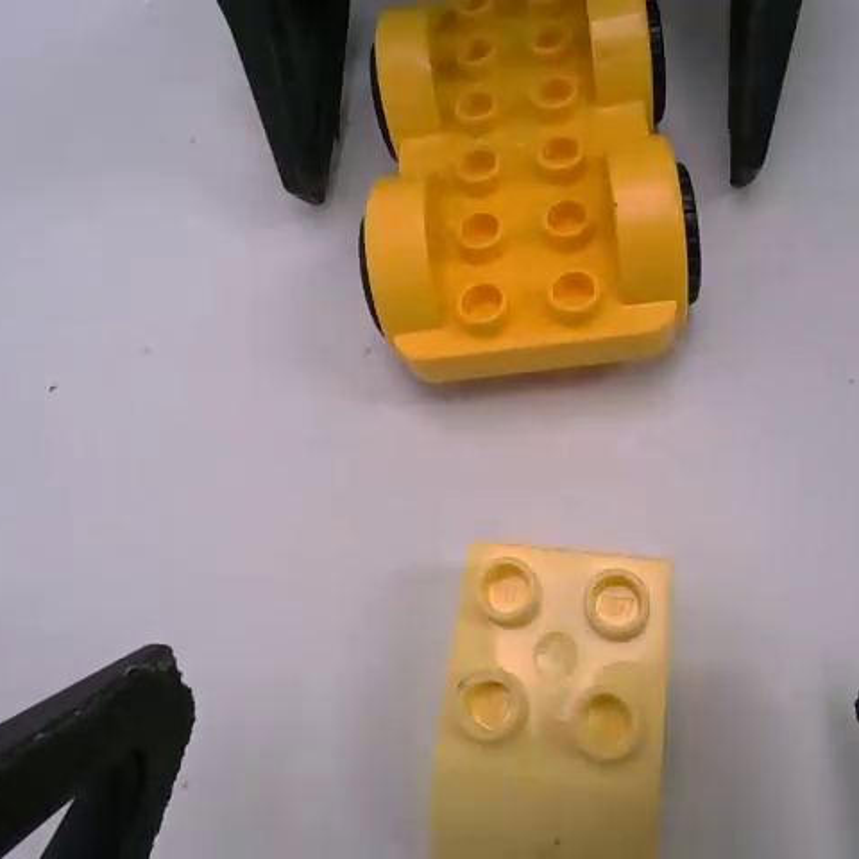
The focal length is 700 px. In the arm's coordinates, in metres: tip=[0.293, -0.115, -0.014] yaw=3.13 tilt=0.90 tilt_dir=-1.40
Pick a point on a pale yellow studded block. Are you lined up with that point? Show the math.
Pale yellow studded block: at (552, 723)
Where the gripper would land, going straight down: (530, 692)
Gap right in the picture ~ 0.003 m
Gap up in the picture ~ -0.004 m
Picture right, in the arm's axes = (cos(yaw), sin(yaw)) = (cos(3.13), sin(3.13)) = (-1.000, 0.012)
Picture up, in the arm's axes = (-sin(yaw), cos(yaw)) = (-0.012, -1.000)
Move = gap right * picture right + gap up * picture up = 0.003 * (-1.000, 0.012) + (-0.004) * (-0.012, -1.000) = (-0.003, 0.004) m
New position = tip + move = (0.293, -0.115) + (-0.003, 0.004) = (0.290, -0.111) m
Distance to move = sqrt((-0.003)**2 + 0.004**2) = 0.005 m
Lined up (within 0.02 m)? 0.005 < 0.02, so yes
